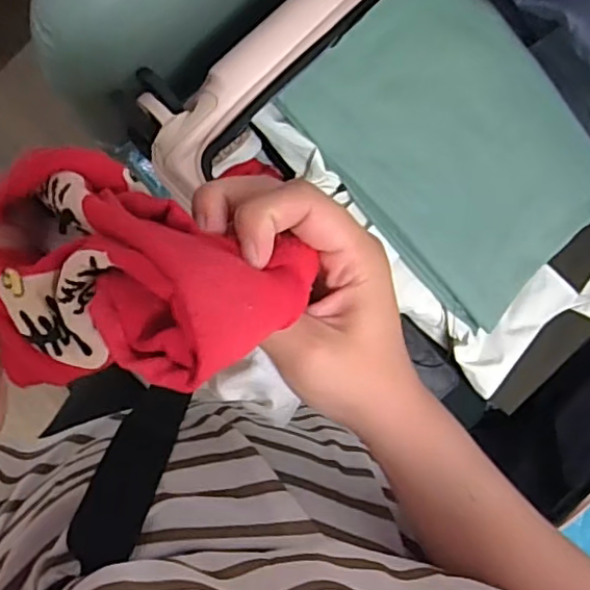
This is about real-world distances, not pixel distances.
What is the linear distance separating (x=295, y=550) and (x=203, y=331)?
131mm

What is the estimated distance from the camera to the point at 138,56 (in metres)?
0.597

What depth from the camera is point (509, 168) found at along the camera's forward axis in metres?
0.737

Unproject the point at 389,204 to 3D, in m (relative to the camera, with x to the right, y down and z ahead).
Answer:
(0.105, -0.100, 0.707)

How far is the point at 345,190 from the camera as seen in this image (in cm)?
71.4

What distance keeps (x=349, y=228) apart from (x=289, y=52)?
15.87 inches

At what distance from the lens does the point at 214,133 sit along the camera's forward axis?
59.3 centimetres

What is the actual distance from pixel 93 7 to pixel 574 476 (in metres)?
0.670

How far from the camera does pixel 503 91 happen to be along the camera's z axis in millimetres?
725

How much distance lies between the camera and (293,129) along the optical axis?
2.242ft

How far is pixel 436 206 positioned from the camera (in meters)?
0.725

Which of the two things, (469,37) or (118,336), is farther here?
(469,37)

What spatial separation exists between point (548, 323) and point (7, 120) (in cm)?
102.8

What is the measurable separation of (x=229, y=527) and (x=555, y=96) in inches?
25.17

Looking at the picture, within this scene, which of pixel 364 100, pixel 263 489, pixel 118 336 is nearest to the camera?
pixel 118 336

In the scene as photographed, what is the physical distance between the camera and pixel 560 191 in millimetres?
750

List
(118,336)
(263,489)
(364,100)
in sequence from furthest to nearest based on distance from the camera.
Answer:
(364,100)
(263,489)
(118,336)

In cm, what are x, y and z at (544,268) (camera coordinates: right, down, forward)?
(30.5, -3.2, 78.1)

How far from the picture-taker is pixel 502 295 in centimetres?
74.5

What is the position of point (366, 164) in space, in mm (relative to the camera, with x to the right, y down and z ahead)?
(80, -144, 710)

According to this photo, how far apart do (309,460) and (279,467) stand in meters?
0.024

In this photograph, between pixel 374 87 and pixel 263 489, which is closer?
pixel 263 489
